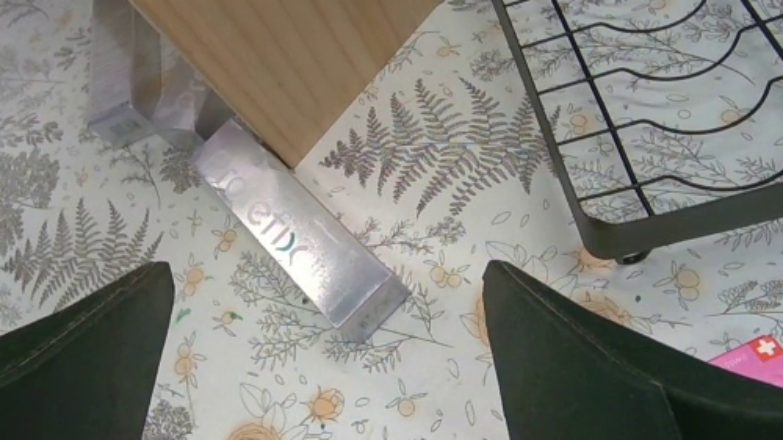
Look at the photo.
Query: Forward gap along the gripper's pointing direction between gripper tips and the silver toothpaste box at pixel 328,263? I need it in inches.
Result: 4.4
Query: how far r the fingers from the pink box at pixel 760,360
I need it in inches.
Result: 8.6
